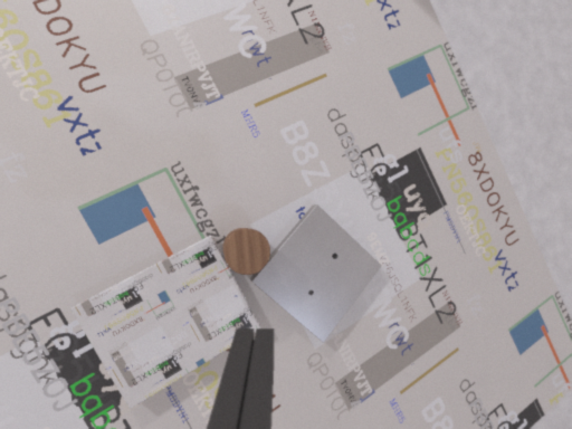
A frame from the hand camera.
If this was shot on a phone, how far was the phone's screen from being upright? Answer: 77°.
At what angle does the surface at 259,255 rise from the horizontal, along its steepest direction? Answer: 0°.
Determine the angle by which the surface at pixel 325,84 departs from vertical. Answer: 90°.
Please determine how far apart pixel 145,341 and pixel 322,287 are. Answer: 13 centimetres.
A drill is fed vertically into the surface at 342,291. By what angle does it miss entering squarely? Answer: 0°.
